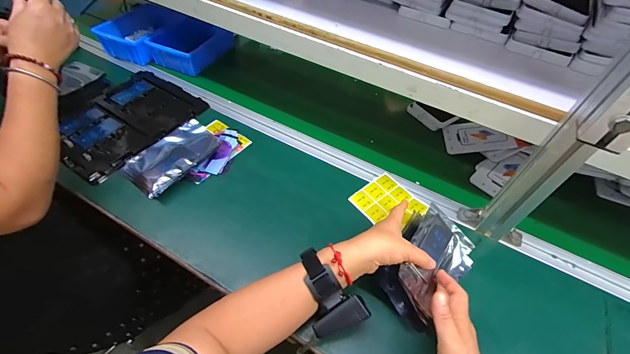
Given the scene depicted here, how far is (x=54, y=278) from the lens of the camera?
1.861 feet

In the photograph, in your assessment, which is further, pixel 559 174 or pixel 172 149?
pixel 172 149

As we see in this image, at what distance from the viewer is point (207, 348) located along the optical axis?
0.327 meters

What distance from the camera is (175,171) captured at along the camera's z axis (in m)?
0.521

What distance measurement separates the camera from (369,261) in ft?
1.283

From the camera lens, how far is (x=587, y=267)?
0.502m

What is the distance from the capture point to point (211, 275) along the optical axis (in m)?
0.448

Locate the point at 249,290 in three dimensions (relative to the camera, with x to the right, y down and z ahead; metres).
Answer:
(-0.080, 0.138, 0.375)

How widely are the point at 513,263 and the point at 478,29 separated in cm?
38.0

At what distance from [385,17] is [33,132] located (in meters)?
0.621

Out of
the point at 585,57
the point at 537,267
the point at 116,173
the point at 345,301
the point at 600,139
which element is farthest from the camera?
the point at 116,173

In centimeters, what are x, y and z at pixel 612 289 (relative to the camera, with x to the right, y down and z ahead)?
(46.9, 17.7, 48.4)

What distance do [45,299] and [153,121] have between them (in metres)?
0.394

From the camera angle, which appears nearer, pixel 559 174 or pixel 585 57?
pixel 559 174

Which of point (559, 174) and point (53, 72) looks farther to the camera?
point (53, 72)

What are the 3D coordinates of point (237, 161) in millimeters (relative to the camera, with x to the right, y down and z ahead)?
(-150, -30, 588)

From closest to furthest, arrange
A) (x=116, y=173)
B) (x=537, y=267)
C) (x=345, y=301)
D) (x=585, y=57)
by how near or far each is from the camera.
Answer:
(x=345, y=301)
(x=585, y=57)
(x=537, y=267)
(x=116, y=173)

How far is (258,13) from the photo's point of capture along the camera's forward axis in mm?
500

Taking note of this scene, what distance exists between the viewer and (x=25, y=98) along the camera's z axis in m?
0.419

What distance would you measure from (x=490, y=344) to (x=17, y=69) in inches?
29.62

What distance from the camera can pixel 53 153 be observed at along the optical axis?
0.448m

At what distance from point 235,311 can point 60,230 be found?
35.8cm

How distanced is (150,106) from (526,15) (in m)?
0.705
